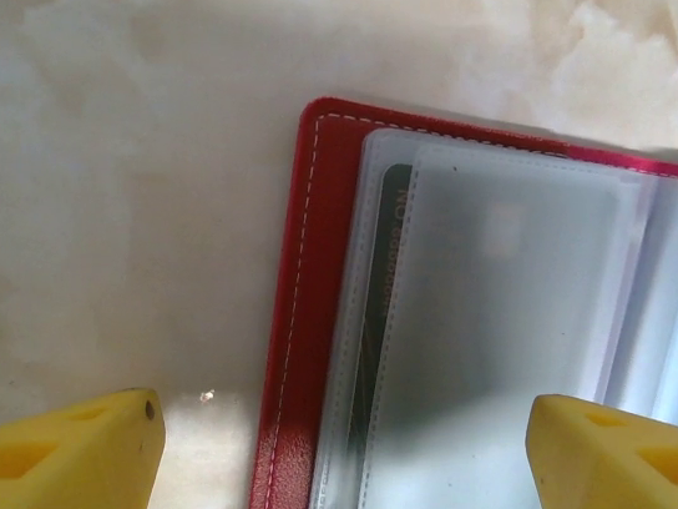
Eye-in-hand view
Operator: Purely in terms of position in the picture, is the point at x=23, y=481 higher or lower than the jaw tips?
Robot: lower
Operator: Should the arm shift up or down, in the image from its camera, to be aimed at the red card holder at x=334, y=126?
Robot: up
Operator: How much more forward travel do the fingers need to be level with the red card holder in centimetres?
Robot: 2.5 centimetres
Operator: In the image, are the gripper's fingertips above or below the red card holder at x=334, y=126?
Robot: below
